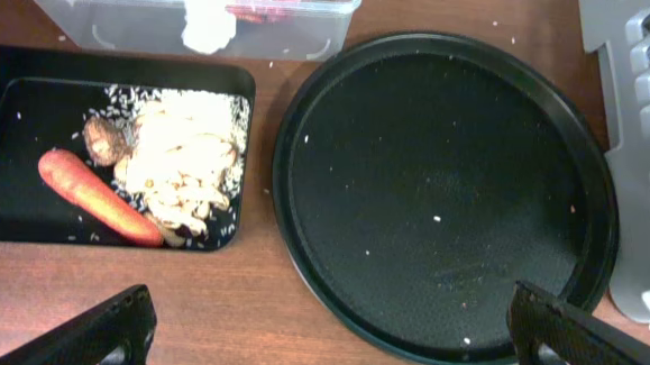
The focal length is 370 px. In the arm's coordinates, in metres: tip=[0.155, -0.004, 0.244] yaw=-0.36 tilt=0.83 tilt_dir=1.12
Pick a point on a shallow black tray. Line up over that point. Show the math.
Shallow black tray: pixel (37, 87)
Going straight down, the gripper lands at: (302, 311)
Error right in the image ≈ -0.284 m
Error up in the image ≈ 0.213 m
Image right, in the arm's axes = (cos(yaw), sin(yaw)) = (cos(-0.36), sin(-0.36)) = (0.936, -0.352)
Image up, in the arm's axes = (-sin(yaw), cos(yaw)) = (0.352, 0.936)
Move = error right * image right + error up * image up = -0.284 * (0.936, -0.352) + 0.213 * (0.352, 0.936) = (-0.191, 0.299) m
Goal = tip + move = (0.155, -0.004) + (-0.191, 0.299) = (-0.036, 0.295) m
Length of the move = sqrt((-0.191)^2 + 0.299^2) = 0.355 m
Lined up already (within 0.02 m)? 0.355 >= 0.02, so no
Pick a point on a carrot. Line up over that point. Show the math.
Carrot: pixel (67, 174)
Going straight down, the gripper lands at: (302, 311)
Error right in the image ≈ -0.210 m
Error up in the image ≈ 0.108 m
Image right, in the arm's axes = (cos(yaw), sin(yaw)) = (cos(-0.36), sin(-0.36)) = (0.936, -0.352)
Image up, in the arm's axes = (-sin(yaw), cos(yaw)) = (0.352, 0.936)
Move = error right * image right + error up * image up = -0.210 * (0.936, -0.352) + 0.108 * (0.352, 0.936) = (-0.159, 0.175) m
Goal = tip + move = (0.155, -0.004) + (-0.159, 0.175) = (-0.004, 0.171) m
Length of the move = sqrt((-0.159)^2 + 0.175^2) = 0.236 m
Lined up already (within 0.02 m)? 0.236 >= 0.02, so no
